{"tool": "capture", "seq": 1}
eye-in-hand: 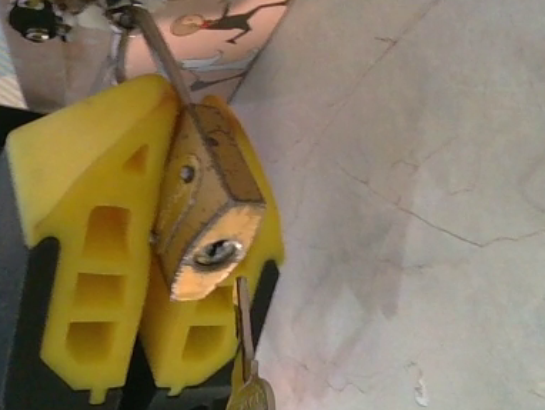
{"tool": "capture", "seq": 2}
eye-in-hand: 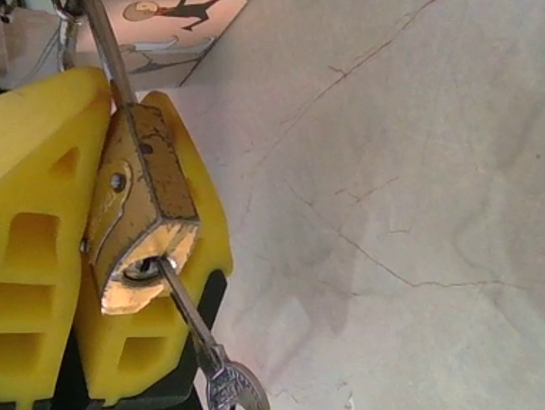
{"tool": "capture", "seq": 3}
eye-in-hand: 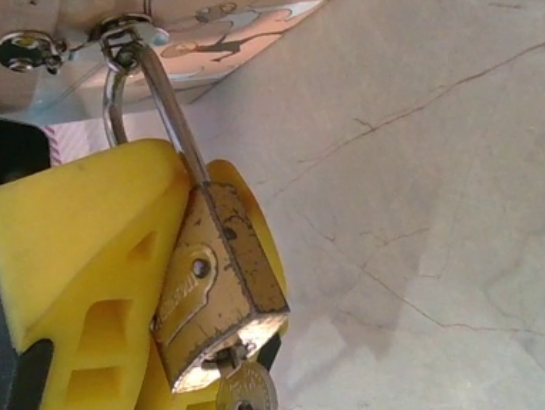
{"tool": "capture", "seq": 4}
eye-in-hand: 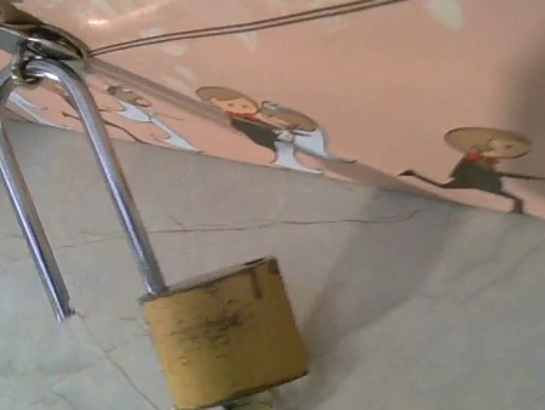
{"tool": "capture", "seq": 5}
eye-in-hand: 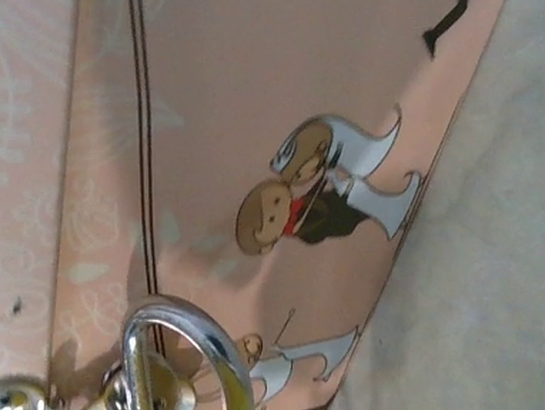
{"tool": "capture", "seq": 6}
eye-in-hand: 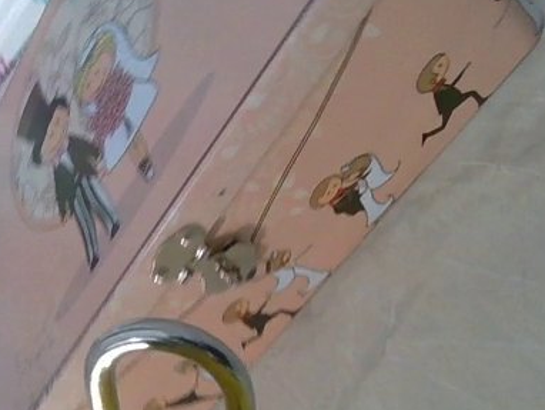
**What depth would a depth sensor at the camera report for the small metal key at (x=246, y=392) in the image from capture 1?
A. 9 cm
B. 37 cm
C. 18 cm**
A

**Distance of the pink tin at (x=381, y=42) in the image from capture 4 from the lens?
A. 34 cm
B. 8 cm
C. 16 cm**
B

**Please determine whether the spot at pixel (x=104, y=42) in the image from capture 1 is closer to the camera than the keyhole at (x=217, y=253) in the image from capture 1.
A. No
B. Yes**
A

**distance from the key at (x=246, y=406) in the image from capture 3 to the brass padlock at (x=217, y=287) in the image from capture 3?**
2 cm

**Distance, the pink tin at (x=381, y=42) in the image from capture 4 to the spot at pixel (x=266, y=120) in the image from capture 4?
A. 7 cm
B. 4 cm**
B

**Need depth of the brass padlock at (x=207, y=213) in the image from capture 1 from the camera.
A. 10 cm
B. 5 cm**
A

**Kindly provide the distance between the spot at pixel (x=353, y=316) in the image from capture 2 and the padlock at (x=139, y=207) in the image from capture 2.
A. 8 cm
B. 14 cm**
A

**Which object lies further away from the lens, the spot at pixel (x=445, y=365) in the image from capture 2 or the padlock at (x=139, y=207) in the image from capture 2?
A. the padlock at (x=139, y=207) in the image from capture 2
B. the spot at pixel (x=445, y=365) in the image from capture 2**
B

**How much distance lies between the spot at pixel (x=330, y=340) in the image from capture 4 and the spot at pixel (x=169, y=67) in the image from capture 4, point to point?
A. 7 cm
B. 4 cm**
A

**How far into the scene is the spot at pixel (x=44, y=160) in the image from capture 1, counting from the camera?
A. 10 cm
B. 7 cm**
A

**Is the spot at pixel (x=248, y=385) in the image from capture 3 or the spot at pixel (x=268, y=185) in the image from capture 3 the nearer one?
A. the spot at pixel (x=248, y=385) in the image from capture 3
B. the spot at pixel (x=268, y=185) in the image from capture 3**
A

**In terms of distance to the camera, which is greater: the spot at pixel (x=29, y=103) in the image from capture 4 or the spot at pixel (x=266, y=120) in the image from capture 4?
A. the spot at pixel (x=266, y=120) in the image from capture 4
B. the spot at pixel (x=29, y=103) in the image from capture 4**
B

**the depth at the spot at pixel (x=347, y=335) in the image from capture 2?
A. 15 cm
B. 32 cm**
A

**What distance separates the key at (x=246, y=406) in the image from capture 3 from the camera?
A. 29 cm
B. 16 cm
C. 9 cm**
C

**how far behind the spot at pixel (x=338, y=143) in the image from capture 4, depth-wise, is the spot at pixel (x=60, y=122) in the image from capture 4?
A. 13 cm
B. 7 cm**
B

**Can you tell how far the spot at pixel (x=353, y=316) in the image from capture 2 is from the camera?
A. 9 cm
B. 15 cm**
B

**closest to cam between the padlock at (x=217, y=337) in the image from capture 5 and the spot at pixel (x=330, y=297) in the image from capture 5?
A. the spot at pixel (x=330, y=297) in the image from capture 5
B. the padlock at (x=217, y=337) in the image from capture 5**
B

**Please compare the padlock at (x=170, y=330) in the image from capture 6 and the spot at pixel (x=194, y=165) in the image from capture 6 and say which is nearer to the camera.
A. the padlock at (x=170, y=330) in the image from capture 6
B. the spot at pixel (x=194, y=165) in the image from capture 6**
A

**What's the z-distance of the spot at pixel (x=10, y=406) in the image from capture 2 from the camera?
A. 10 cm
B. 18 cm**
A

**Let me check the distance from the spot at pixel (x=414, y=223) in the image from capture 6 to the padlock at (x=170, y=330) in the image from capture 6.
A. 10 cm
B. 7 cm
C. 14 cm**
C

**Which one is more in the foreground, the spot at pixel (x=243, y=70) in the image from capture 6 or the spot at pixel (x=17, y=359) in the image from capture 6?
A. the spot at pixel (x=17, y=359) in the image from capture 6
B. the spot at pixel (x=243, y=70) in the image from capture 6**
B

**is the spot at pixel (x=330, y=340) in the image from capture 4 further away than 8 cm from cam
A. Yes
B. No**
A

